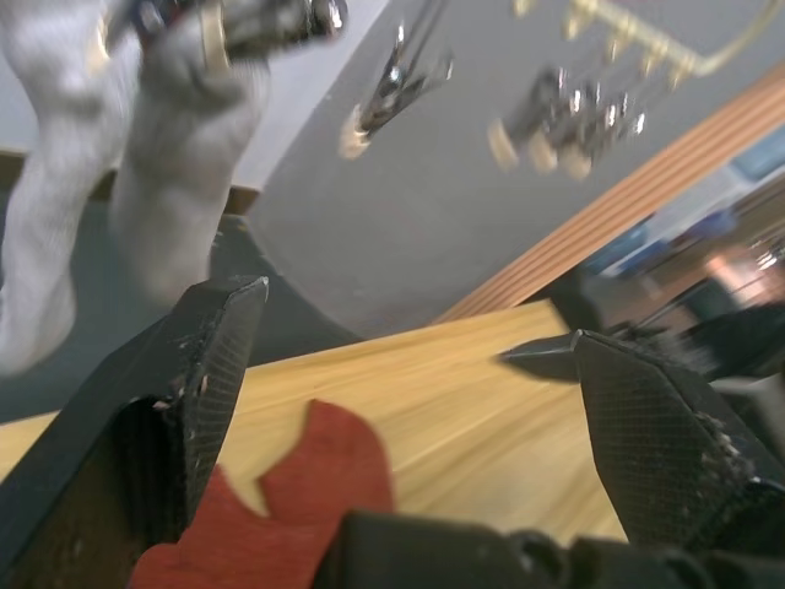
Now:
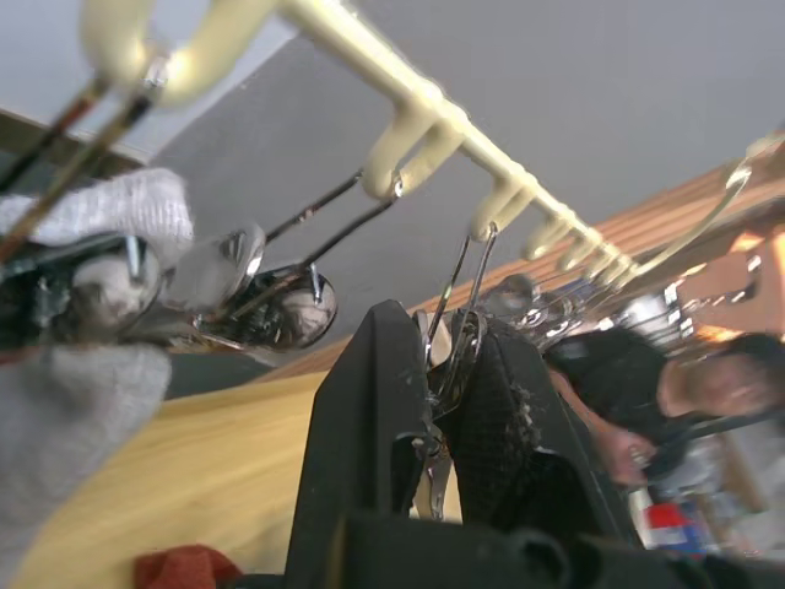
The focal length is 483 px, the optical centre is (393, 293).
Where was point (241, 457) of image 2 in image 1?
[406, 375]
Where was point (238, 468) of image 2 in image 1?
[406, 384]
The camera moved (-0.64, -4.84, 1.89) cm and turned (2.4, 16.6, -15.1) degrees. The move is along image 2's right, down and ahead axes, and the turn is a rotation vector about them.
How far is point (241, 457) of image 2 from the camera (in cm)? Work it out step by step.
Same point in image 1: (406, 375)
Lens distortion: small
Corrected for the turn = (406, 375) rotated by (-2.4, -16.6, 15.1) degrees = (238, 381)
Shift in y = 381 - 457 = -76 px
Pixels from centre = 381 - 293 = 88 px
Depth = (focal length × move down - pixels from centre × move ahead) / shift = (483 × (-4.84) - 88 × 1.89) / (-76) = (-2337.72 - 166.32) / (-76) = -2504.04 / (-76) = 32.9 cm
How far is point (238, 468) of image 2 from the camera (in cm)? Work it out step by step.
Same point in image 1: (406, 384)
Lens distortion: small
Corrected for the turn = (406, 384) rotated by (-2.4, -16.6, 15.1) degrees = (235, 391)
Shift in y = 391 - 468 = -77 px
Pixels from centre = 391 - 293 = 98 px
Depth = (focal length × move down - pixels from centre × move ahead) / shift = (483 × (-4.84) - 98 × 1.89) / (-77) = (-2337.72 - 185.22) / (-77) = -2522.94 / (-77) = 32.8 cm
